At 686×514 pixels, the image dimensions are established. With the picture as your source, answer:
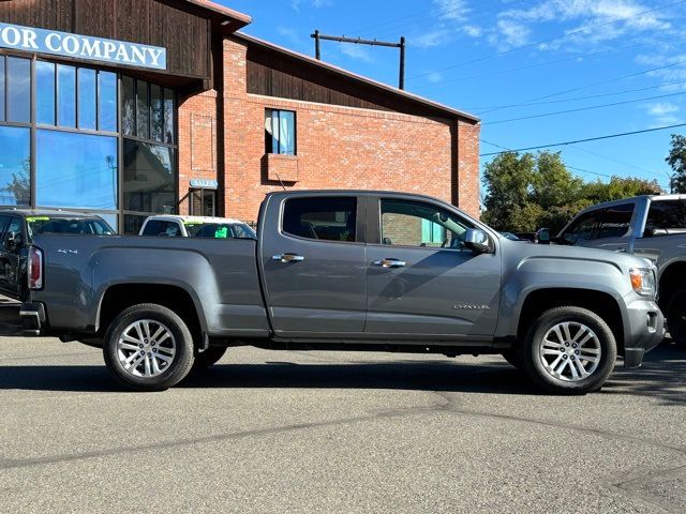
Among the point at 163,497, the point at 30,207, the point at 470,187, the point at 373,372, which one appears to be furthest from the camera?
the point at 470,187

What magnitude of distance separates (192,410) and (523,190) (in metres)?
72.6

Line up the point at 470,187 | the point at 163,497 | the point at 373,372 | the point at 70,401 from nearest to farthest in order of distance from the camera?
the point at 163,497, the point at 70,401, the point at 373,372, the point at 470,187

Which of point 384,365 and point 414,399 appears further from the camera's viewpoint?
point 384,365

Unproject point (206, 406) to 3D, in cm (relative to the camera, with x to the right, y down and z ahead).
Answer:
(-122, 134, 611)

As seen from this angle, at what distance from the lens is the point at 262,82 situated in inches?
979

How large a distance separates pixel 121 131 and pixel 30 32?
146 inches

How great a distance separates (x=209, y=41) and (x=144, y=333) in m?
17.0

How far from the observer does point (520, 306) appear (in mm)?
6512

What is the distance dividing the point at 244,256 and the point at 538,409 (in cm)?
305

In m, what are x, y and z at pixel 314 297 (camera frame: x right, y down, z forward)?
(-0.27, 0.39, 6.58)

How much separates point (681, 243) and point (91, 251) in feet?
24.2

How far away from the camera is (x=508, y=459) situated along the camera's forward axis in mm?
4566

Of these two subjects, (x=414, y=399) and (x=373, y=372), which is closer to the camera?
(x=414, y=399)

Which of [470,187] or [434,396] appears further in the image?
[470,187]

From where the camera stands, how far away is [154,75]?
842 inches

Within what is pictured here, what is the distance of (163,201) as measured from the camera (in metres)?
22.8

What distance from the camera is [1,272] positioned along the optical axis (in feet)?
41.0

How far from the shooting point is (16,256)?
12.2 m

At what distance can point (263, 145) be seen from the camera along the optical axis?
24.7 m

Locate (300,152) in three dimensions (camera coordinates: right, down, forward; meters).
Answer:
(-1.60, -3.94, 25.75)

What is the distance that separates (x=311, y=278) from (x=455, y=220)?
1.54 meters

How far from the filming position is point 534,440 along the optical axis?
5020 millimetres
